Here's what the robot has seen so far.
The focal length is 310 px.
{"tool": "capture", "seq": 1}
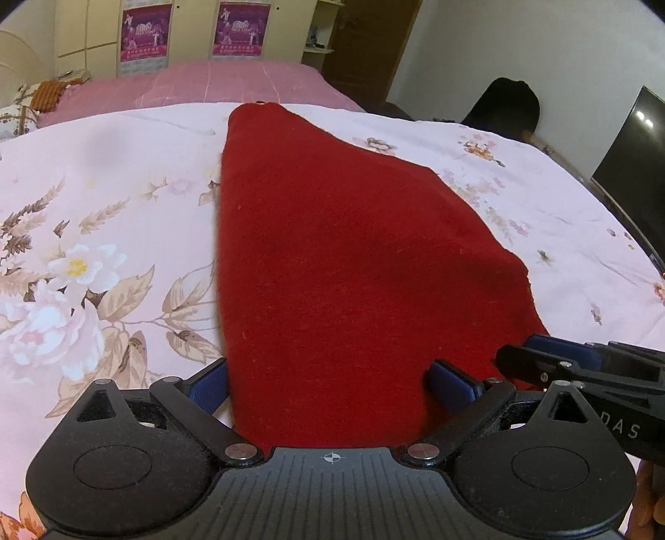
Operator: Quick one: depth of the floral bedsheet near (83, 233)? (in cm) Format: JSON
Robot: {"value_cm": 19.0}
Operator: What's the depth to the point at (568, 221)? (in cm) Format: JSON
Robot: {"value_cm": 40.8}
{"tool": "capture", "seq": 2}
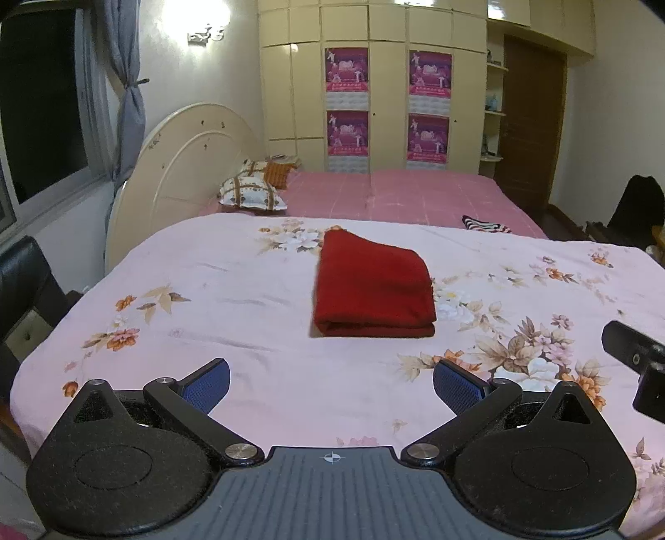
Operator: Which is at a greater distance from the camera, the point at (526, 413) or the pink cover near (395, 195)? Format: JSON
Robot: {"value": "pink cover near (395, 195)"}
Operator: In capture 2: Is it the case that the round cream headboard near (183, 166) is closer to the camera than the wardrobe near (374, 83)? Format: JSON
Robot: {"value": true}
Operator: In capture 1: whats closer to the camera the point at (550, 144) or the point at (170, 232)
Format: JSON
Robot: {"value": "point at (170, 232)"}
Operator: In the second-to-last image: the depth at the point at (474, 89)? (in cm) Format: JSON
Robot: {"value_cm": 205.3}
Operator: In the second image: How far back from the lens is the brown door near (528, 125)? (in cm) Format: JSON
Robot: {"value_cm": 260.5}
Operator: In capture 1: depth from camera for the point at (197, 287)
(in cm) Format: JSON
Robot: {"value_cm": 18.6}
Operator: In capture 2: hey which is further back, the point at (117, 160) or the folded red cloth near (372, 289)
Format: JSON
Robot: {"value": "point at (117, 160)"}
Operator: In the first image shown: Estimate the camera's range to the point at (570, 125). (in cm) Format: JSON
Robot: {"value_cm": 139.7}
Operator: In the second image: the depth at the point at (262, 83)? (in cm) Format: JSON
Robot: {"value_cm": 237.7}
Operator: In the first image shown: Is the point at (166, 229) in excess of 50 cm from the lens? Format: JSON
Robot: {"value": false}
